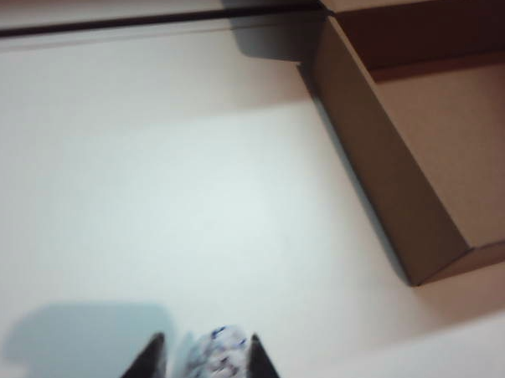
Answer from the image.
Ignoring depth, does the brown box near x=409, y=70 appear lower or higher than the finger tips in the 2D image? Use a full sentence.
The brown box near x=409, y=70 is higher in the 2D image.
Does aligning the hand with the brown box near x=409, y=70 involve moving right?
yes
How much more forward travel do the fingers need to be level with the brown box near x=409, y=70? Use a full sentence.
The approach depth from the fingertips to the brown box near x=409, y=70 is about 11.5 inches.
